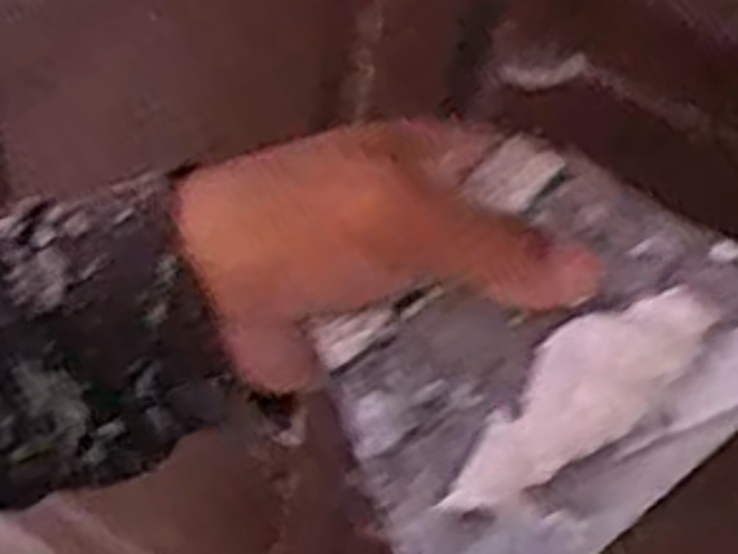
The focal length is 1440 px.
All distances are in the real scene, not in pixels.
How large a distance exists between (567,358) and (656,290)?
1.50 inches

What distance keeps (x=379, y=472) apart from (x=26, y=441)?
0.101 m

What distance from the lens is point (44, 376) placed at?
0.397m

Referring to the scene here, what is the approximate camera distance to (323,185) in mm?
383

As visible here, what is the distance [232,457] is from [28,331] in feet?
3.021

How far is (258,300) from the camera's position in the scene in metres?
0.395

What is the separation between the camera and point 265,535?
1.335 metres

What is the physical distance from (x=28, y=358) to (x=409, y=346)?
107mm

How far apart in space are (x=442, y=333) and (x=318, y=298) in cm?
3.7

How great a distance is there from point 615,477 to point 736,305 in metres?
0.060

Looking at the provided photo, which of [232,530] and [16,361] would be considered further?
[232,530]

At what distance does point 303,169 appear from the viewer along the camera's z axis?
1.262 ft

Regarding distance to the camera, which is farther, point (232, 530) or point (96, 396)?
point (232, 530)

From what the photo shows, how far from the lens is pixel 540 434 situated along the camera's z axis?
0.380 meters

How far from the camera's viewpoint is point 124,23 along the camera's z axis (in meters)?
1.261

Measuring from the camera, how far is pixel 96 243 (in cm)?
39.1

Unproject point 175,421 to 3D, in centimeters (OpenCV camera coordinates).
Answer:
(-5.9, 4.4, 43.2)

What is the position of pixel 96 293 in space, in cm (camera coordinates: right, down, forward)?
(-7.5, 0.4, 39.5)

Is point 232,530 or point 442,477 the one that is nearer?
point 442,477

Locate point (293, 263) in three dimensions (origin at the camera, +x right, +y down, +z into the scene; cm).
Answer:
(-2.1, -0.4, 39.1)

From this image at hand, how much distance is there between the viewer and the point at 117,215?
392 millimetres
